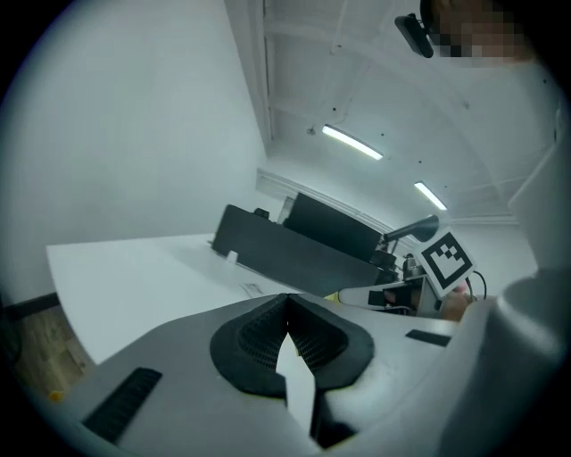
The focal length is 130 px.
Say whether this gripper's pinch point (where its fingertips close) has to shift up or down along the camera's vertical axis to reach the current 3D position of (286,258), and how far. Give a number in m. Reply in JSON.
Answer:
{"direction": "down", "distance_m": 0.087}

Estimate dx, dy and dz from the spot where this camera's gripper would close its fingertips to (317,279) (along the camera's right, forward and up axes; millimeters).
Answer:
(135, 492, -193)

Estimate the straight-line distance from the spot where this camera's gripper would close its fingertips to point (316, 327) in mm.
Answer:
41

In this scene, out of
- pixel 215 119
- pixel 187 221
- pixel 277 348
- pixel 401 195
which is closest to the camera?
pixel 277 348

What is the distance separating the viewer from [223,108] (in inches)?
47.59

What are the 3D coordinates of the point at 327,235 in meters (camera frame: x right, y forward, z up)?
(0.240, 0.764, -0.044)

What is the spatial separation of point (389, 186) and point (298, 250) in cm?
424.2

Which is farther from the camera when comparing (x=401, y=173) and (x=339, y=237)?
(x=401, y=173)

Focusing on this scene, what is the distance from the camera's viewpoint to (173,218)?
48.27 inches

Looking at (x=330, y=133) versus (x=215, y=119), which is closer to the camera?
(x=215, y=119)

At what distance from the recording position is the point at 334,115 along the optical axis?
223.0cm

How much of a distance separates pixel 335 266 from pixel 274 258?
0.939ft

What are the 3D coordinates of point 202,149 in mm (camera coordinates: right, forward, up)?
(-960, 1267, 898)

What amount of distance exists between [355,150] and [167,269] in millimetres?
3857

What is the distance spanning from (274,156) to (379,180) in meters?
3.126

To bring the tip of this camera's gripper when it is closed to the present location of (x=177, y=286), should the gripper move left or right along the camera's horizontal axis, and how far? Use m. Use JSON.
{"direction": "left", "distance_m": 0.301}

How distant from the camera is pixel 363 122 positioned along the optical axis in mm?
2074

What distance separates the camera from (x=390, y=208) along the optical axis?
3342 millimetres

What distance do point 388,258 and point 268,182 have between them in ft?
11.035

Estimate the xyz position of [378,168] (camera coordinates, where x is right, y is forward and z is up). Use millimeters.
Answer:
(2426, 2976, 1572)

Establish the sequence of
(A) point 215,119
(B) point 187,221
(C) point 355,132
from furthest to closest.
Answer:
1. (C) point 355,132
2. (B) point 187,221
3. (A) point 215,119

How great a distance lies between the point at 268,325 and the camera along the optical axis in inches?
3.08

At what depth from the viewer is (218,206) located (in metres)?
2.114

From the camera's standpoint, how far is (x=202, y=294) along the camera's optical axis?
0.316 meters

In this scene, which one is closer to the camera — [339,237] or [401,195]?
[339,237]

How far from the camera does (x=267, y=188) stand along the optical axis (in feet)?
12.385

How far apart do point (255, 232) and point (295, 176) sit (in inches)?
127.98
